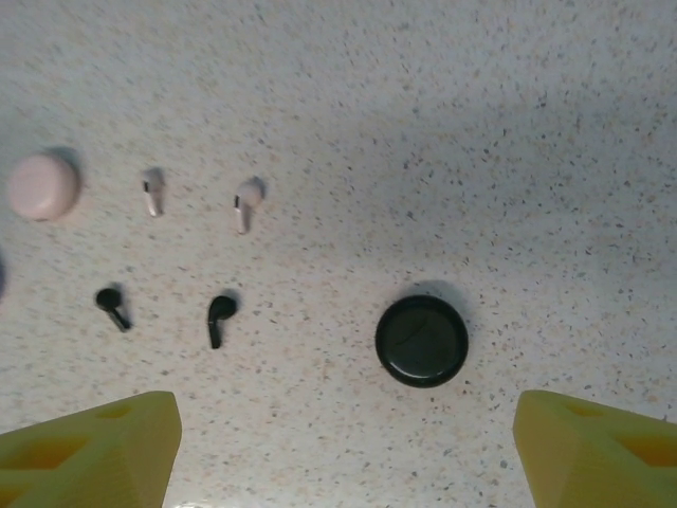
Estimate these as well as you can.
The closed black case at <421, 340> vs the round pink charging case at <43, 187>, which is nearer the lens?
The closed black case

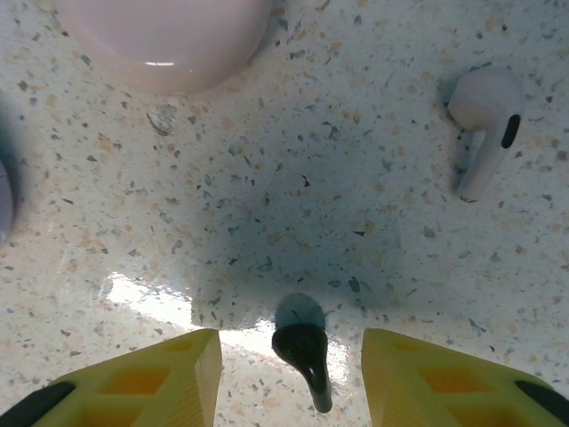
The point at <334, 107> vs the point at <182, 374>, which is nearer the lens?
The point at <182, 374>

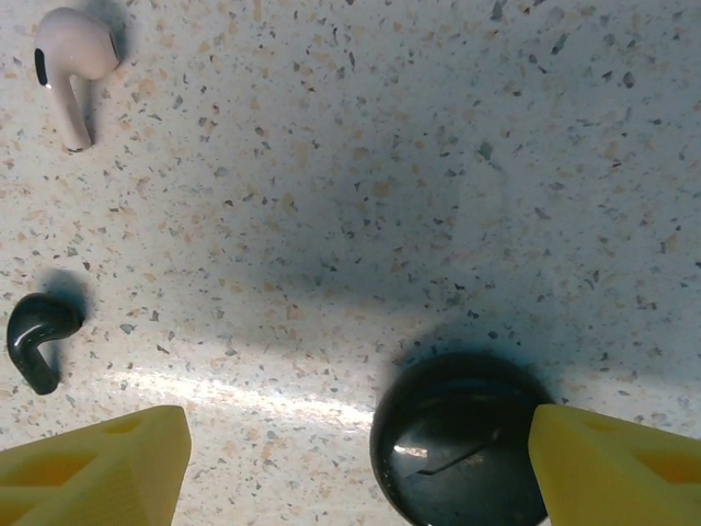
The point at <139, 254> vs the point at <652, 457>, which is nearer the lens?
The point at <652, 457>

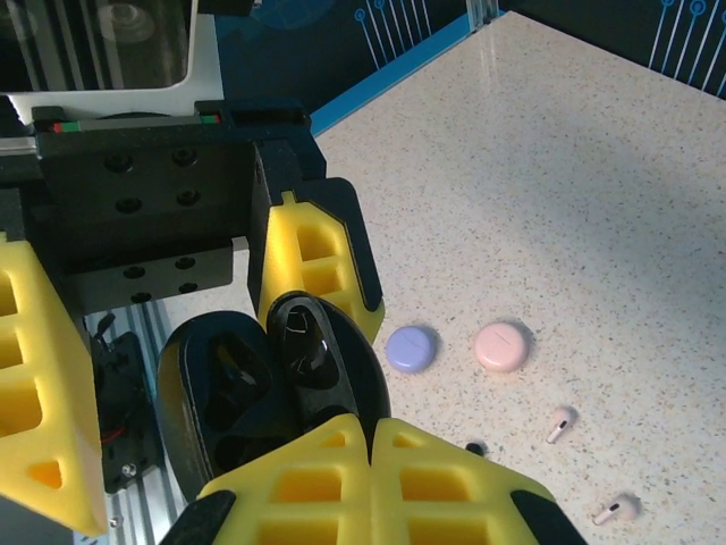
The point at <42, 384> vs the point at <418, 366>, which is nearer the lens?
The point at <42, 384>

